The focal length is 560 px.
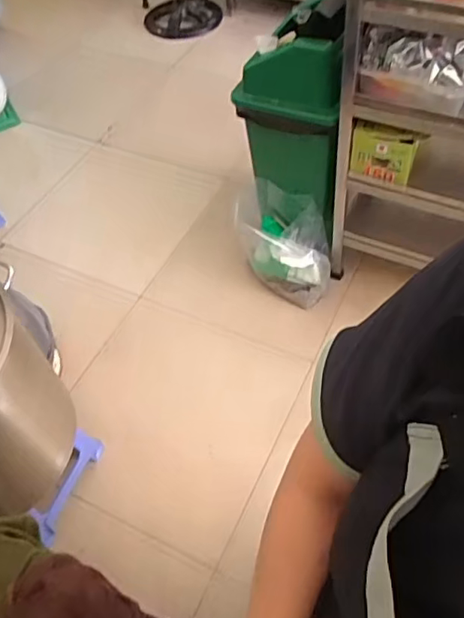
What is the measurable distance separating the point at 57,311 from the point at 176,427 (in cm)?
73.9

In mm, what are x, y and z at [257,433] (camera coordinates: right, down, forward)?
(71, 348, 1573)

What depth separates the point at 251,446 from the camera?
1.555 m

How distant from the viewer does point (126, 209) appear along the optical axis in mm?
2174

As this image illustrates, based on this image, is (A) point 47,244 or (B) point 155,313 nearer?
(B) point 155,313

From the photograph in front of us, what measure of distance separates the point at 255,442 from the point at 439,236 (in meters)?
0.770

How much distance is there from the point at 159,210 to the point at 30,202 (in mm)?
480

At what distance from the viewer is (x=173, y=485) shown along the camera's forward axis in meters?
1.485

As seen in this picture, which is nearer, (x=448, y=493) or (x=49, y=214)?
(x=448, y=493)

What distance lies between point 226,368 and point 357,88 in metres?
0.878

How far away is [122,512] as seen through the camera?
1426mm

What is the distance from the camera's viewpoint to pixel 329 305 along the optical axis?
5.849 feet

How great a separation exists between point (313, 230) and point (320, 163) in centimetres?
23.2

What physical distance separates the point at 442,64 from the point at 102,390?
119.0 centimetres

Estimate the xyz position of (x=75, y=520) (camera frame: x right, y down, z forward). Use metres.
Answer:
(-0.379, 0.514, 1.411)

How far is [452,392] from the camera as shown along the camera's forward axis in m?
0.243

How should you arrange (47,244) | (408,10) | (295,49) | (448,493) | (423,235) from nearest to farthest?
(448,493)
(408,10)
(295,49)
(423,235)
(47,244)

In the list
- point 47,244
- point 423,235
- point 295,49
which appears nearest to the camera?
point 295,49

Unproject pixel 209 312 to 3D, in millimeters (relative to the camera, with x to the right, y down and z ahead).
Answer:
(-69, 10, 1765)

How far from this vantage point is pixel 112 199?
2181mm

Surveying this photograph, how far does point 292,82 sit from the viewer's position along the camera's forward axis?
1.346 m

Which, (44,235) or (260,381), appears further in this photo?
(44,235)

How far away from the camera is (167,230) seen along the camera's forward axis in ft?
7.094
